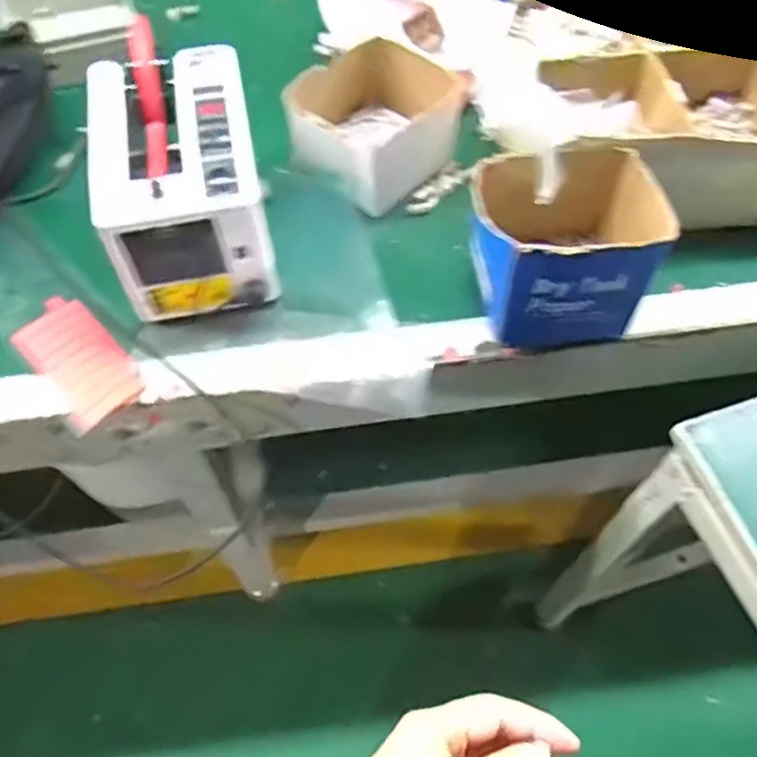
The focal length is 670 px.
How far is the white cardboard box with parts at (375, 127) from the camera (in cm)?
72.4
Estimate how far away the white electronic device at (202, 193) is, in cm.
64.5
